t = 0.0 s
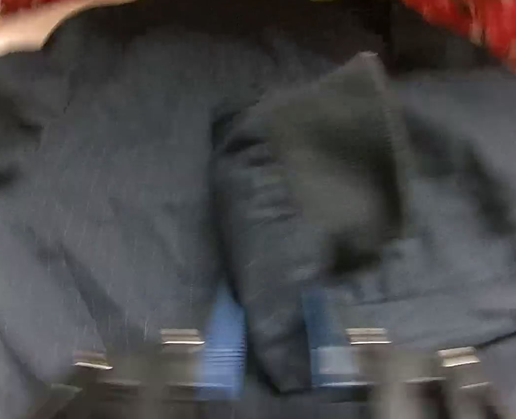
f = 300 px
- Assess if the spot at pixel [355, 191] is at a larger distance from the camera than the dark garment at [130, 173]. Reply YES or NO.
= NO
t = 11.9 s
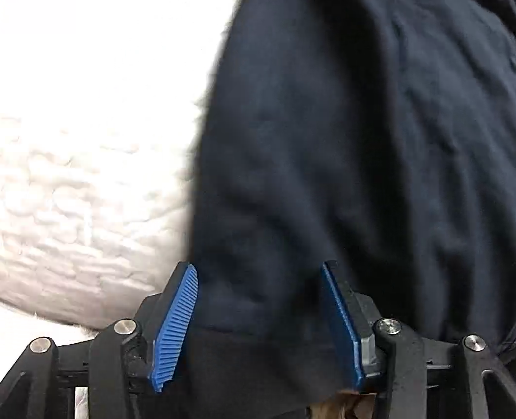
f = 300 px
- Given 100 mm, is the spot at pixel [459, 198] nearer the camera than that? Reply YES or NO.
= NO
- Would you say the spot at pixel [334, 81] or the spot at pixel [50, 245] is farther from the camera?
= spot at pixel [334, 81]
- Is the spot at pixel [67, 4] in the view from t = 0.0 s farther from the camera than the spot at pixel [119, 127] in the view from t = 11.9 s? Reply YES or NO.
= YES
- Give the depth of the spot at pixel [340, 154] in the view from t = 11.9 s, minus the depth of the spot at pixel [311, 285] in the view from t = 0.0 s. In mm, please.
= 34
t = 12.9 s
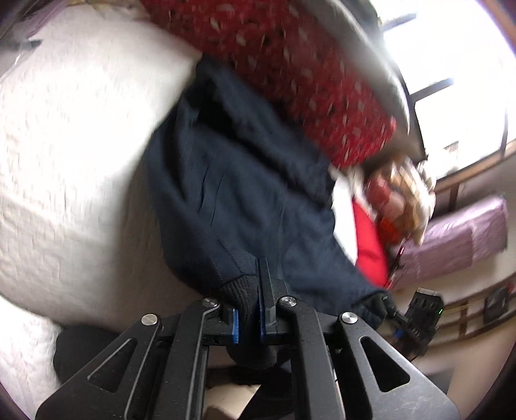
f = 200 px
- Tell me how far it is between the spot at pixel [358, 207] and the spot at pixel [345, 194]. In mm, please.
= 213
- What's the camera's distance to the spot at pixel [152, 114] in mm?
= 240
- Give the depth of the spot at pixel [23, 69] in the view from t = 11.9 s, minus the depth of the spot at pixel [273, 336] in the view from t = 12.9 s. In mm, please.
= 48
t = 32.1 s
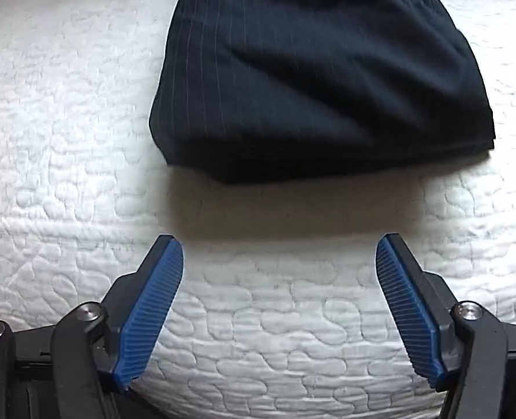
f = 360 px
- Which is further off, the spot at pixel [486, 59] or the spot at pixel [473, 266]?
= spot at pixel [486, 59]
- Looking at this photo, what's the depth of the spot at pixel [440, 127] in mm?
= 168
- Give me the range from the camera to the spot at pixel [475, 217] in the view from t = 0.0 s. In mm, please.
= 109
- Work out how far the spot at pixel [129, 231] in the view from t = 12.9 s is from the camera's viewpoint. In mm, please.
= 184
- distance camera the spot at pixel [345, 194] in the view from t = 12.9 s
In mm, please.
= 686
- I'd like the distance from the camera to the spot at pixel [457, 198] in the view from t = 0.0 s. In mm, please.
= 113
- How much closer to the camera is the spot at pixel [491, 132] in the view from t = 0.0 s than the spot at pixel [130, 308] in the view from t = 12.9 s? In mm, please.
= 41
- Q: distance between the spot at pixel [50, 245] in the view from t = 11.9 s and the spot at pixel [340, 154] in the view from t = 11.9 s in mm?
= 134
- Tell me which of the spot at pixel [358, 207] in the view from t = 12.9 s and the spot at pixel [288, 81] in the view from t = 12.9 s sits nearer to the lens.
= spot at pixel [288, 81] in the view from t = 12.9 s
